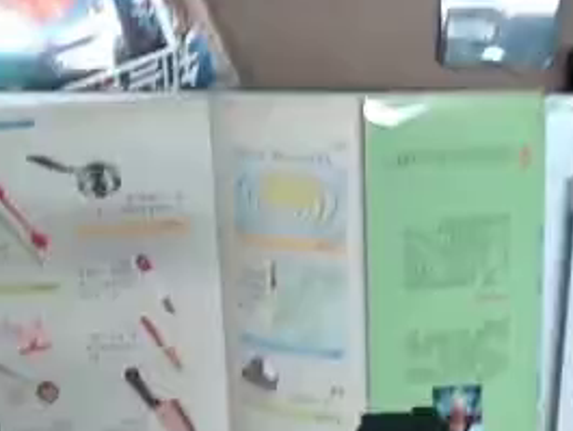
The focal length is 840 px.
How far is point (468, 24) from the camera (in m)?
0.556
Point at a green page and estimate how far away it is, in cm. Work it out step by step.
Pixel: (452, 161)
Opposite edges: (370, 310), (539, 310)
Span in pixels = 539 - 370 = 169 px
True span ≈ 8.6 cm
Depth = focal length · true span / span in pixels = 840 · 8.6 / 169 = 42.7 cm
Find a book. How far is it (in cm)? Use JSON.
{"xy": [184, 284], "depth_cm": 47.2}
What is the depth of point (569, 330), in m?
0.469
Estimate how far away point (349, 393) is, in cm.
43.4
